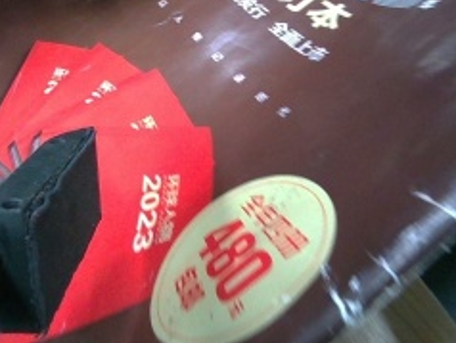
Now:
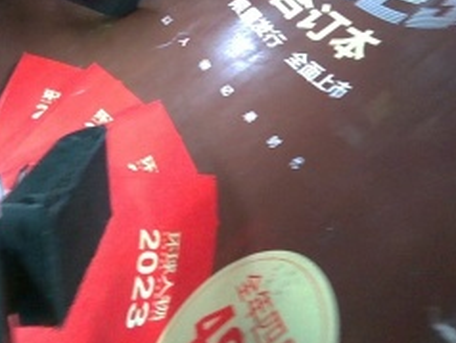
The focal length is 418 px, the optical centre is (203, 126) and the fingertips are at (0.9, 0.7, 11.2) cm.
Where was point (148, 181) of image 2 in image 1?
[149, 136]
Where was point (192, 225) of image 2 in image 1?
[191, 167]
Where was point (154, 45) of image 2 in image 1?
[152, 23]
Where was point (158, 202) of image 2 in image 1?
[158, 153]
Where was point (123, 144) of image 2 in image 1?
[126, 108]
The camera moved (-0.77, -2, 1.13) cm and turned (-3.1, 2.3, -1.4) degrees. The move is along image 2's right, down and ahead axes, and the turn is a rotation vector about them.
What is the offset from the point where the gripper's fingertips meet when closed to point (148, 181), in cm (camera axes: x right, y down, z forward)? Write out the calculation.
Same point in image 1: (149, 136)
Lens distortion: small
Without the rotation = (149, 136) rotated by (3.1, -2.3, 1.4) degrees = (132, 112)
Parallax in y = 112 - 181 = -69 px
Pixels from centre = 112 - 126 = -14 px
Depth = (focal length * move down - pixels from centre * move ahead) / parallax = (418 * (-2) - (-14) * 1.13) / (-69) = (-836 - (-15.82)) / (-69) = -820.18 / (-69) = 11.9 cm
Right of the camera = (x - centre x) * depth / focal length = (148 - 203) * 11.9 / 418 = -1.6 cm
Down from the camera = (y - centre y) * depth / focal length = (181 - 126) * 11.9 / 418 = 1.6 cm
From the fingertips = (right, down, depth) - fingertips = (-1.6, 1.6, 11.9) - (0.9, 0.7, 11.2) = (-2.5, 0.9, 0.7) cm
Between the fingers? maybe
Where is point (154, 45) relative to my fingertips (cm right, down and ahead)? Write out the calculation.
Same point in image 1: (152, 23)
Lens distortion: small
Without the rotation = (152, 23) rotated by (3.1, -2.3, 1.4) degrees = (137, -3)
Parallax in y = -3 - 45 = -48 px
Pixels from centre = -3 - 126 = -129 px
Depth = (focal length * move down - pixels from centre * move ahead) / parallax = (418 * (-2) - (-129) * 1.13) / (-48) = (-836 - (-145.77)) / (-48) = -690.23 / (-48) = 14.4 cm
Right of the camera = (x - centre x) * depth / focal length = (154 - 203) * 14.4 / 418 = -1.7 cm
Down from the camera = (y - centre y) * depth / focal length = (45 - 126) * 14.4 / 418 = -2.8 cm
From the fingertips = (right, down, depth) - fingertips = (-1.7, -2.8, 14.4) - (0.9, 0.7, 11.2) = (-2.6, -3.5, 3.2) cm
Between the fingers? no
